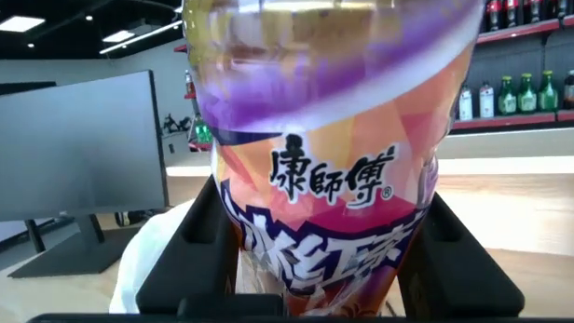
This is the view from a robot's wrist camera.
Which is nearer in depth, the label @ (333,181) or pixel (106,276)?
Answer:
the label @ (333,181)
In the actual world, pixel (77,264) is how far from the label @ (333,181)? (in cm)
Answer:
78.5 centimetres
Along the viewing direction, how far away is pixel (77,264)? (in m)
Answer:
0.663 metres
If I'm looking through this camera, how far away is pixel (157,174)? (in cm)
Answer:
63.5 centimetres
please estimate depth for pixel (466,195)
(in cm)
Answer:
47.5 centimetres
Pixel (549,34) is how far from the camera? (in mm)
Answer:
1464 millimetres
